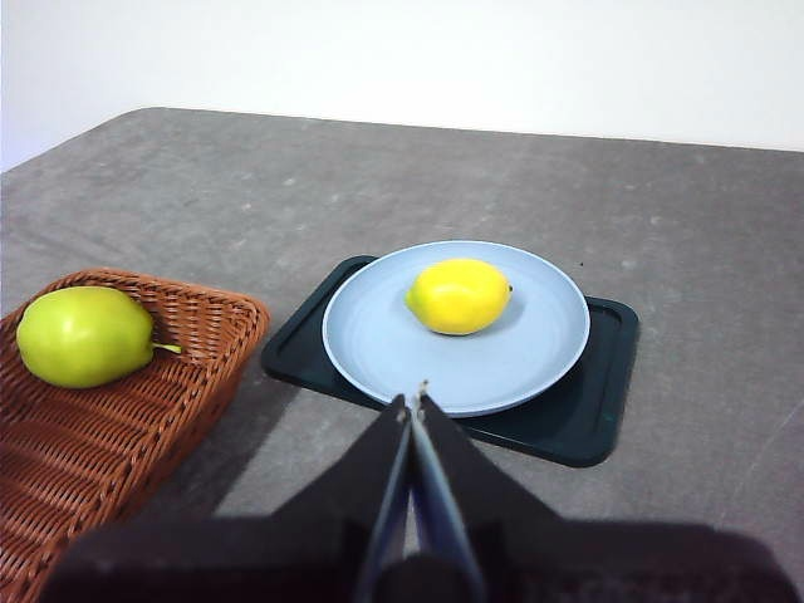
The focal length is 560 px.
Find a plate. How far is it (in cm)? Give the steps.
Location: (486, 371)
Opposite edges: (322, 329), (588, 329)
Apparent span = 588 - 322 = 266 px
Real span: about 19.3 cm
Depth = focal length * real span / apparent span = 560 * 19.3 / 266 = 40.6 cm
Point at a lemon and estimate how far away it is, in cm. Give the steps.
Location: (459, 295)
Opposite edges: (427, 326), (489, 264)
Apparent span = sqrt((489 - 427)^2 + (326 - 264)^2) = 88 px
Real span: about 6.5 cm
Depth = focal length * real span / apparent span = 560 * 6.5 / 88 = 41.4 cm
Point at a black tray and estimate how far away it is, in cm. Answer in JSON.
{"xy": [568, 426], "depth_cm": 36.4}
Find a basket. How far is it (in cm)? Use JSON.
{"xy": [84, 452], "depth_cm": 38.4}
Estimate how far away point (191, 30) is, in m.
0.846
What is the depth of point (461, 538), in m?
0.076
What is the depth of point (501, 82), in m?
0.727
